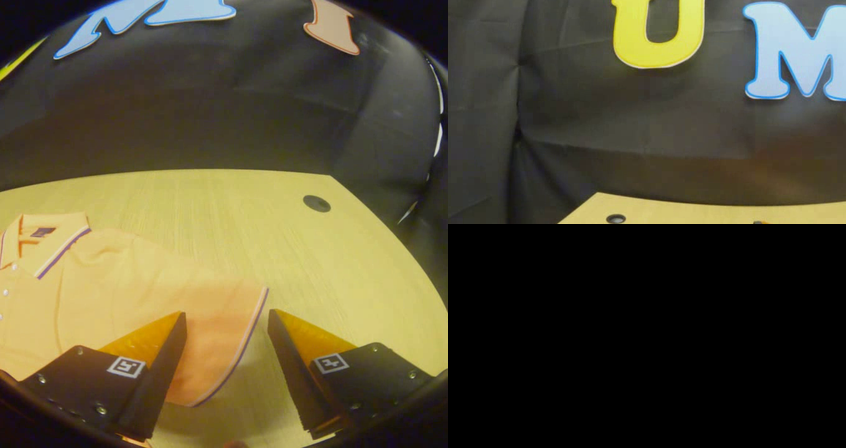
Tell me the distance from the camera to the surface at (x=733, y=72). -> 647 mm.
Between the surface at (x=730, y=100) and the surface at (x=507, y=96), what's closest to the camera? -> The surface at (x=730, y=100).
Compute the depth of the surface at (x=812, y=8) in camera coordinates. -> 536 mm.
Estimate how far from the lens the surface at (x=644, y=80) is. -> 750 mm.
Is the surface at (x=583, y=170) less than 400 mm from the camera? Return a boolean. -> False
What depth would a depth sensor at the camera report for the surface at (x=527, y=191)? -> 994 mm.
